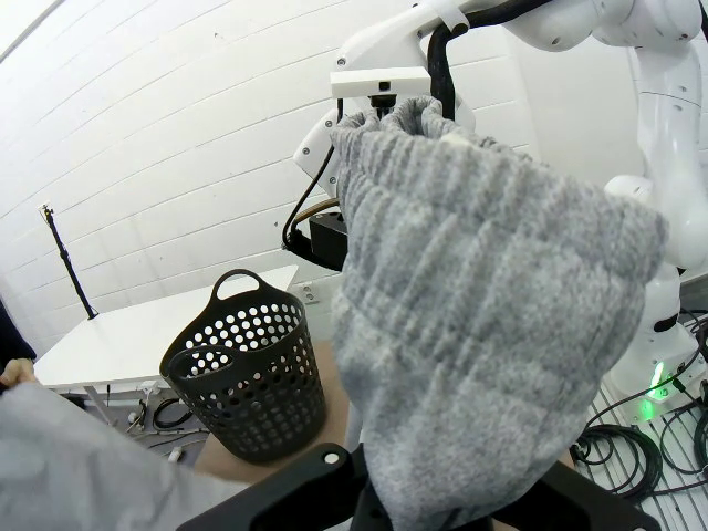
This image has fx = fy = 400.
Query: I want the one farther from the camera, pixel column 176, row 208 or pixel column 274, row 397. Tell me briefly.
Result: Pixel column 176, row 208, I'd say.
Query: Can you measure pixel column 209, row 270 to pixel column 177, row 108 in meters? Tell me briefly.
Result: Estimated: 0.78 meters.
Query: Please tell me the depth of pixel column 131, row 186 as seen from the camera. In meters, please. Tell me briefly.
Result: It's 1.72 meters away.
Query: Depth to pixel column 170, row 157, please. In meters, please. Tell me briefly.
Result: Maybe 1.66 meters.
Query: If I'm looking through this camera, how far away is pixel column 177, row 108 in meters? Tell me briefly.
Result: Somewhere near 1.57 meters.
Query: From this vantage point, how far off is pixel column 209, row 270 in meters? Tell me briefly.
Result: The camera is 1.85 meters from pixel column 209, row 270.
